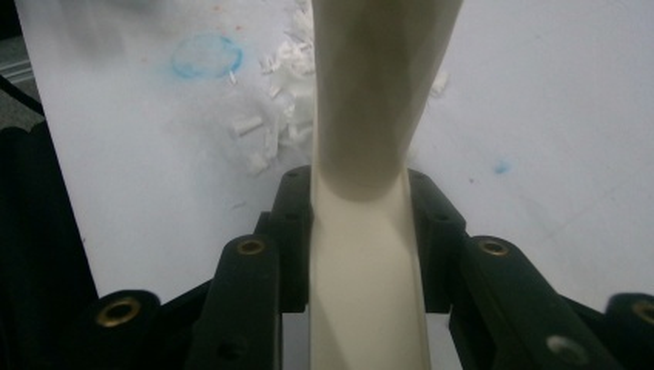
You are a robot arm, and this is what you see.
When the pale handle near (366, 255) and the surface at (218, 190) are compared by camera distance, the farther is the surface at (218, 190).
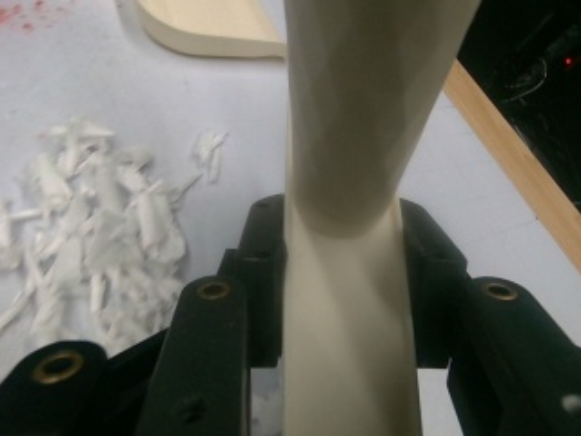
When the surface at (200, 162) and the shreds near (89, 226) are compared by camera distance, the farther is the surface at (200, 162).
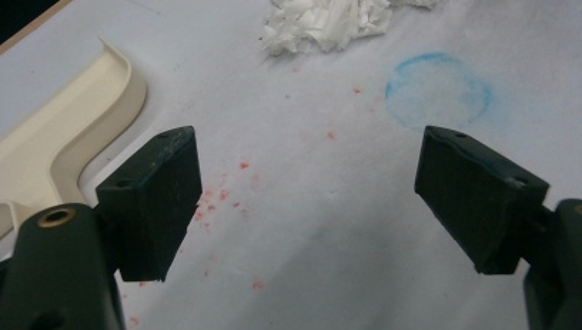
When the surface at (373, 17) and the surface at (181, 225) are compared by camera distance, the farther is the surface at (373, 17).
